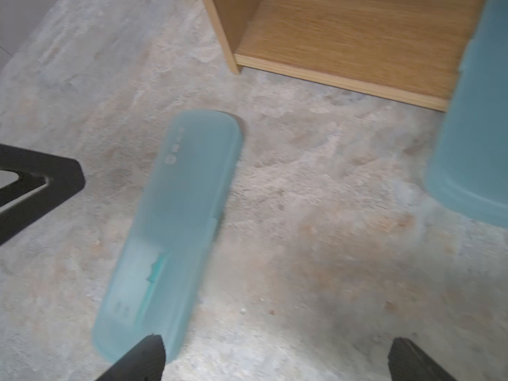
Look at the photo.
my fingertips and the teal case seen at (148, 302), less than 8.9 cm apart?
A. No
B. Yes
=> A
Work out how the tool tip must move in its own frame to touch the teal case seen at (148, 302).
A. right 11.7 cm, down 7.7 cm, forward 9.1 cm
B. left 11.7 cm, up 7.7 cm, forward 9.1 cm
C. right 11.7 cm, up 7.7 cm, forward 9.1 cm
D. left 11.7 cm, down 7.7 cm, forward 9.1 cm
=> D
